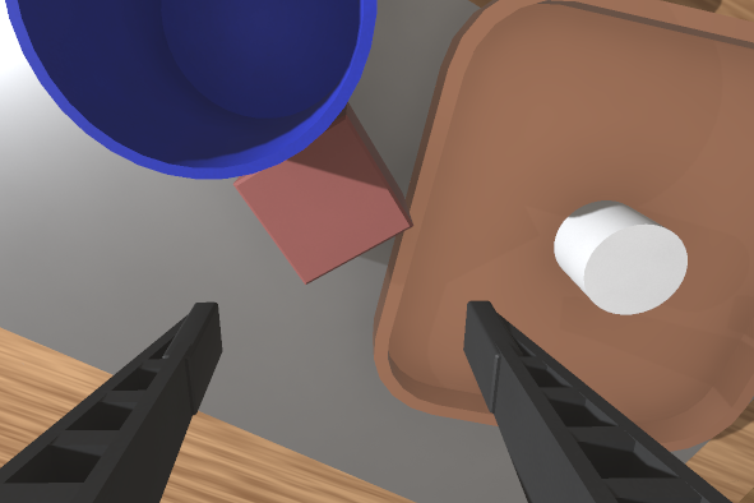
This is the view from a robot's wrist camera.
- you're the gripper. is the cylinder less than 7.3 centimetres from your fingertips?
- no
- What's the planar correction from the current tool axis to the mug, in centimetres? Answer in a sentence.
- In the plane normal to the approach direction, the tool must move to align with the mug by 6.0 centimetres to the left and 9.0 centimetres up.
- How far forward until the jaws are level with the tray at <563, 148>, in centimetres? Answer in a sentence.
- The tray lies ahead of the gripper tips, along the gripper axis, by 8.3 centimetres.
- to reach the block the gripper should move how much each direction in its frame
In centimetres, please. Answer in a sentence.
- Seen from the gripper's frame, the fingertips reach the block by moving 0.5 centimetres to the left, 2.4 centimetres up and 4.6 centimetres forward.
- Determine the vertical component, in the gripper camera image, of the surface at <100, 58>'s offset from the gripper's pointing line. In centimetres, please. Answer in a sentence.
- In the wrist camera image, the vertical offset of the surface at <100, 58> from the gripper's pointing line is 7.4 centimetres up.
